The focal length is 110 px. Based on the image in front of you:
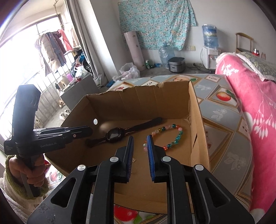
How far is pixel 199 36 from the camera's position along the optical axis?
121.6 centimetres

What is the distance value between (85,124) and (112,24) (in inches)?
75.94

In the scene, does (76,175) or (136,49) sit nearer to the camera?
(76,175)

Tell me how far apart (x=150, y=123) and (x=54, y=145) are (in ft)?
0.761

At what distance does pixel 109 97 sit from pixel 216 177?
0.318 m

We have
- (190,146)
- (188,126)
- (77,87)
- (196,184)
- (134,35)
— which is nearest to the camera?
(196,184)

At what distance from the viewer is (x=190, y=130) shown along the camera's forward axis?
23.8 centimetres

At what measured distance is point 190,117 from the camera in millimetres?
231

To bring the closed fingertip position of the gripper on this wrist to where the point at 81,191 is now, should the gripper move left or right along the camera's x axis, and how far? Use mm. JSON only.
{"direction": "left", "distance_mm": 38}

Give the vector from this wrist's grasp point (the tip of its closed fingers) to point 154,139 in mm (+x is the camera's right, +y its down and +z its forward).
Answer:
(32, 26, 120)

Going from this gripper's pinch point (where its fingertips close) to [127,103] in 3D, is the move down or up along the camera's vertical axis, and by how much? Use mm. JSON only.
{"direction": "up", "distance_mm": 63}

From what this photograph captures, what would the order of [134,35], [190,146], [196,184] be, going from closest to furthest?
[196,184]
[190,146]
[134,35]

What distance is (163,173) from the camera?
0.067m

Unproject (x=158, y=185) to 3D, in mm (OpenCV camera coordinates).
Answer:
(33, 138, 167)

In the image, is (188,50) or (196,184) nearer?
(196,184)

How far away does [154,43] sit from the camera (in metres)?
1.600

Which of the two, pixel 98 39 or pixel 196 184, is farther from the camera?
pixel 98 39

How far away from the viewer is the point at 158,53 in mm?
1712

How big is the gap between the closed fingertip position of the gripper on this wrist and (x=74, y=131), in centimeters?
11.7

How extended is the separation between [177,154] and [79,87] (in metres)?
1.478

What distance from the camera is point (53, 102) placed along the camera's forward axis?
178.9 centimetres

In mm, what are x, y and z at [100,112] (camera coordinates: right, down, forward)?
(-131, -2, 327)

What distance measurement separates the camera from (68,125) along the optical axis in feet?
0.755

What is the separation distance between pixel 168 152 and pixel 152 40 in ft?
6.367

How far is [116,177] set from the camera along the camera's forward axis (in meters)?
0.065

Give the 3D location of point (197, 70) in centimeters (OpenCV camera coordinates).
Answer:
(89.8, -67.8, 141.5)

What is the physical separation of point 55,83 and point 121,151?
216.4cm
